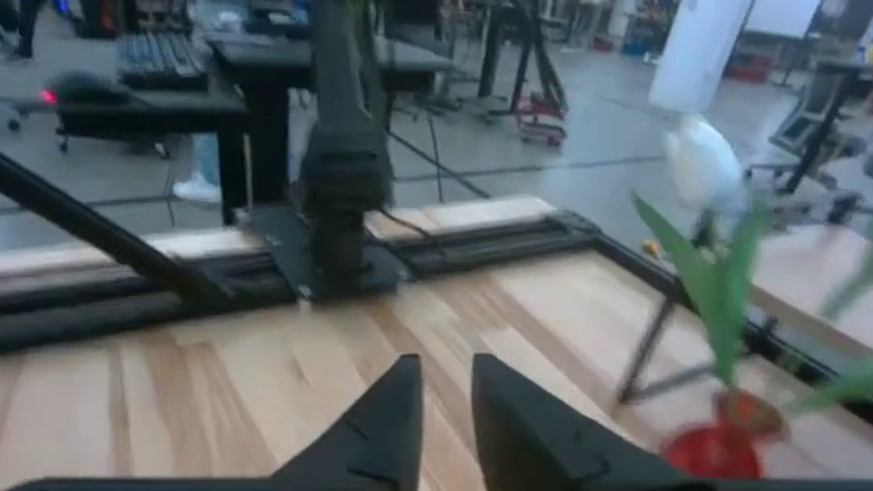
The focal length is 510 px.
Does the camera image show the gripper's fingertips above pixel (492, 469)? Yes.
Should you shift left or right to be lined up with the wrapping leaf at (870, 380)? I'd say right.
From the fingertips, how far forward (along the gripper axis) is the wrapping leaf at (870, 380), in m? Estimated 0.113 m.
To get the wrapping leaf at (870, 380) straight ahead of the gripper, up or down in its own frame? In gripper coordinates, the vertical direction toward the wrapping leaf at (870, 380) is down.
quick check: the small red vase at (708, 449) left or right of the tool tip That's right.
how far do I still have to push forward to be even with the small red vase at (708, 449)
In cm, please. Around 14.6 cm to go.
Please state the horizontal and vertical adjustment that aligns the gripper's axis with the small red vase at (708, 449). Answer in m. Move the gripper 0.168 m right and 0.135 m down.
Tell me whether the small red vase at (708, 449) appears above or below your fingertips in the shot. The small red vase at (708, 449) appears below the fingertips in the shot.
